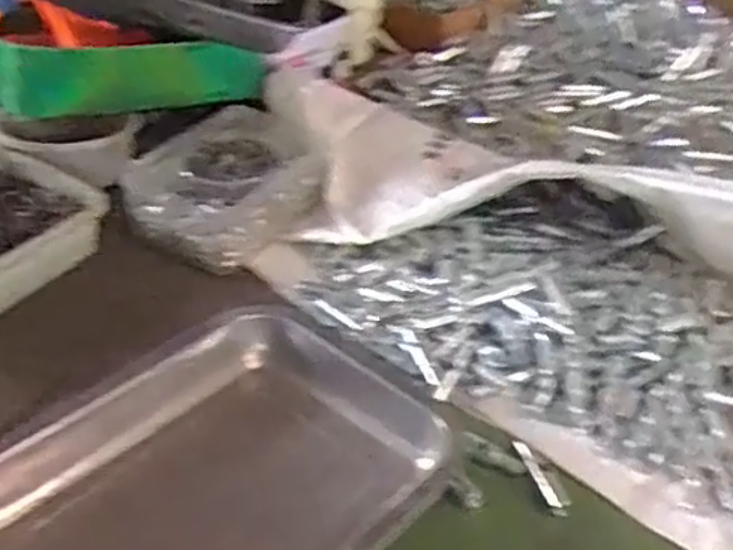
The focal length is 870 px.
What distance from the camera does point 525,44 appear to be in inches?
39.45

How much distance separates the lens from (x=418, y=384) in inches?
22.03

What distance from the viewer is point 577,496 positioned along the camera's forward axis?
1.656 feet

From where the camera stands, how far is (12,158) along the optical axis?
702 mm

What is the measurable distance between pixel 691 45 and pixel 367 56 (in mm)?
378

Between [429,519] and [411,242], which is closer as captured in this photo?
[429,519]

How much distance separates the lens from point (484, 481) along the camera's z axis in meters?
0.510

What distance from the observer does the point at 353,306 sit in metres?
0.625

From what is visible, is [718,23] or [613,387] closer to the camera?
[613,387]

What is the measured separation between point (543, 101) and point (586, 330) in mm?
414

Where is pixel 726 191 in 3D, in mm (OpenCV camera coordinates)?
(208, -48, 503)

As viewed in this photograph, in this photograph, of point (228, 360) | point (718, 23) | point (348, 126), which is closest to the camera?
point (228, 360)

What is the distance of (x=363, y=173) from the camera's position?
75.3 centimetres

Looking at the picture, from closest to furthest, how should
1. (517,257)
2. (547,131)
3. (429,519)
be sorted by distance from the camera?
1. (429,519)
2. (517,257)
3. (547,131)

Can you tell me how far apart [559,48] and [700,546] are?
69.1 centimetres

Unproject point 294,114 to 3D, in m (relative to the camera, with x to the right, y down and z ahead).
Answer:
(-0.066, -0.148, 0.811)

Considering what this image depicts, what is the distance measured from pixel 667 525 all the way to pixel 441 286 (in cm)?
21.8

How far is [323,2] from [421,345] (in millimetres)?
444

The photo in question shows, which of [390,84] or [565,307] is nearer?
[565,307]

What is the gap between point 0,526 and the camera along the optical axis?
46.0cm

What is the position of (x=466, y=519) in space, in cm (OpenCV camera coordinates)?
(5.8, 14.0, 49.4)

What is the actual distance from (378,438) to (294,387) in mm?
70

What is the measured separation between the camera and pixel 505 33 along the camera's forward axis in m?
1.010
